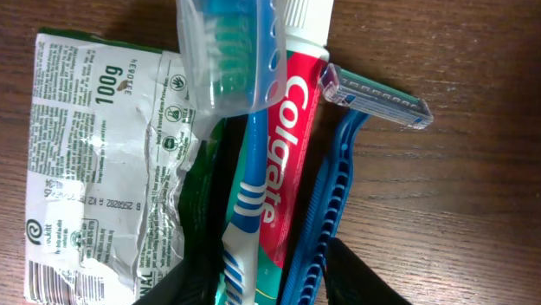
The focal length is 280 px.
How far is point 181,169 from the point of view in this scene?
8.3 cm

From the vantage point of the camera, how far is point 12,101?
4.34 inches

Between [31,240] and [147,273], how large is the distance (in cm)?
3.6

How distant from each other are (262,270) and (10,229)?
109 mm

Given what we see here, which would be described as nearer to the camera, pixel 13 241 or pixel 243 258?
pixel 243 258

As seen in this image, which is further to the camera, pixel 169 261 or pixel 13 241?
pixel 13 241

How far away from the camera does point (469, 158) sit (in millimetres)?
104

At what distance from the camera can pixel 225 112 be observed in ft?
0.234

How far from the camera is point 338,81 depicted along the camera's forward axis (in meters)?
0.077

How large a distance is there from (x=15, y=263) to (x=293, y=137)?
132mm

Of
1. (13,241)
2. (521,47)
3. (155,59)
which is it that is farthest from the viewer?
(13,241)

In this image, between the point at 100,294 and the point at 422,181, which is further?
the point at 422,181

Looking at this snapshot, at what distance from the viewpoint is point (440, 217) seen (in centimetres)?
10.8

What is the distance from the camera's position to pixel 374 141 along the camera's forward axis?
105mm

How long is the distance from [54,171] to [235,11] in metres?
0.068

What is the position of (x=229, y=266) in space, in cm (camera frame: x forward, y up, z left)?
(8.5, -3.4, 1.2)

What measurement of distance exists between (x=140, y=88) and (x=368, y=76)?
0.076m

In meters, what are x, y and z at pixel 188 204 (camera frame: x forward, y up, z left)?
(0.087, -0.016, 0.025)

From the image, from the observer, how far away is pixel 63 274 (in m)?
0.084

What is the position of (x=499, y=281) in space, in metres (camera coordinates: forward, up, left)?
(0.111, -0.052, -0.092)

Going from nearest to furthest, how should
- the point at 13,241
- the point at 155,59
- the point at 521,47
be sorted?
the point at 155,59 < the point at 521,47 < the point at 13,241

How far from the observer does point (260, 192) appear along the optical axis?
0.266ft

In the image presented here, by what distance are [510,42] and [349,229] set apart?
0.291 feet
